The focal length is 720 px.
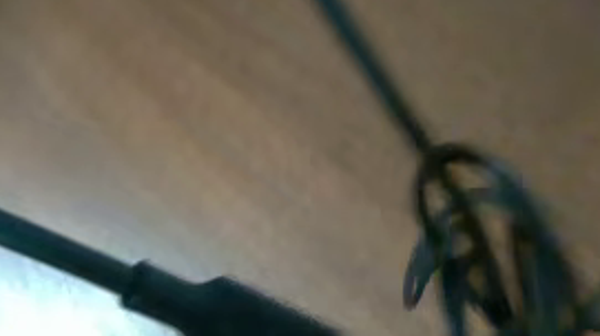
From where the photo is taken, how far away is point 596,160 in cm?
35.7

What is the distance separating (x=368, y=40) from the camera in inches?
18.33

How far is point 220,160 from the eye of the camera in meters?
0.482

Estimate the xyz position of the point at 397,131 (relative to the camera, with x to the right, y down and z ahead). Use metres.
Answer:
(0.057, -0.021, 0.423)

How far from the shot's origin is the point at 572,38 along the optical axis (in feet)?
1.304

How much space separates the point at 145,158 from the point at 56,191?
8.6 cm

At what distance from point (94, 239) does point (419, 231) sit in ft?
0.792

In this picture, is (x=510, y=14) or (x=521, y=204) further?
(x=510, y=14)

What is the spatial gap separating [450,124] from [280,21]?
6.54 inches

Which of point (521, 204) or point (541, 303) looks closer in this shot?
point (541, 303)

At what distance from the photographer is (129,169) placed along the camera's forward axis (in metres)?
0.522

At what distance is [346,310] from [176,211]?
0.498 feet

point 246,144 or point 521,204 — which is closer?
point 521,204

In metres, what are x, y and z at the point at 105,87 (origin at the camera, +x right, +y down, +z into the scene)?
(-0.155, -0.063, 0.579)

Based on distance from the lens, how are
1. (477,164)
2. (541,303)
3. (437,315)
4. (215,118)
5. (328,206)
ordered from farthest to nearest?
(215,118), (328,206), (477,164), (437,315), (541,303)

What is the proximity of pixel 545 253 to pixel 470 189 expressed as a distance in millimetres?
55

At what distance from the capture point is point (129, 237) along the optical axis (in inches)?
19.28

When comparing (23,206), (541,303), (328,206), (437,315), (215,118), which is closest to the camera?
(541,303)

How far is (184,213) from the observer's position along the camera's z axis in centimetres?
47.5

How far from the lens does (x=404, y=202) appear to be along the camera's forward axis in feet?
1.311

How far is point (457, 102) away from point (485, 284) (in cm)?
11.1

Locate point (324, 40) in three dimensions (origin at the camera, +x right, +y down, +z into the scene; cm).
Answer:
(1.6, -8.3, 48.5)

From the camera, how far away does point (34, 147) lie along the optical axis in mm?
589
